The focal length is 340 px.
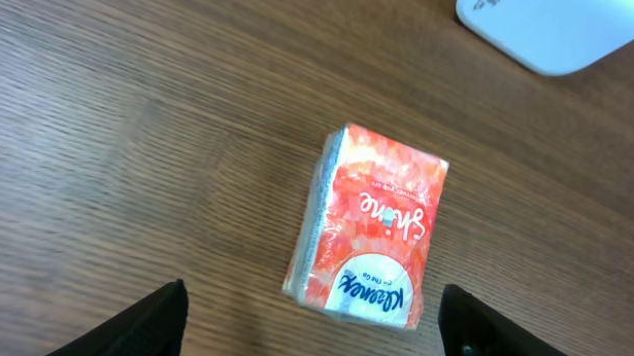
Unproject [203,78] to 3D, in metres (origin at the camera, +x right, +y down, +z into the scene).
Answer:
(-0.052, -0.045, 0.151)

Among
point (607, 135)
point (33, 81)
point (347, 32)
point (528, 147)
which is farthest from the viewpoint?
point (607, 135)

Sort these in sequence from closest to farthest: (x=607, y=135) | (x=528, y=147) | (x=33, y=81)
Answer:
(x=33, y=81), (x=528, y=147), (x=607, y=135)

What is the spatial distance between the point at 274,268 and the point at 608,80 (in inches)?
10.40

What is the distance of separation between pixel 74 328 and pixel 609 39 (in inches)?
11.00

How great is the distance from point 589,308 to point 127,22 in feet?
0.94

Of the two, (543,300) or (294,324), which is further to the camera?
(543,300)

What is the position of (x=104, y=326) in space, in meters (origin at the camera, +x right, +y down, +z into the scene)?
(-0.042, 0.030, 0.066)

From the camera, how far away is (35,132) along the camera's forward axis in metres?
0.13

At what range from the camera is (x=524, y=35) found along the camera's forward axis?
7.48 inches

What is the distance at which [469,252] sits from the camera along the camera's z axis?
17.7cm

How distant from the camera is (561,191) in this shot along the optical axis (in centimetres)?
20.4

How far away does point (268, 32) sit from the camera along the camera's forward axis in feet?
0.54

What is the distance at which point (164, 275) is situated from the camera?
0.13 meters

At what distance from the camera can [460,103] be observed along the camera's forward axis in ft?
0.63

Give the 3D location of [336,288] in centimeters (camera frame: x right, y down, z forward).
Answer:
(0.7, 4.2, 12.6)

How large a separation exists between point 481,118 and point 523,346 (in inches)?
6.31

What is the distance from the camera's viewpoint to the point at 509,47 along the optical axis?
201mm

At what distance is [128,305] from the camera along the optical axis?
12.8 cm

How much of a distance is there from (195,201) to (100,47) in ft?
0.25

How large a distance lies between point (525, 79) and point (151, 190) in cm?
22.4

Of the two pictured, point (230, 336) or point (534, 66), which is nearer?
point (230, 336)

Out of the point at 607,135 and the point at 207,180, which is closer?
the point at 207,180
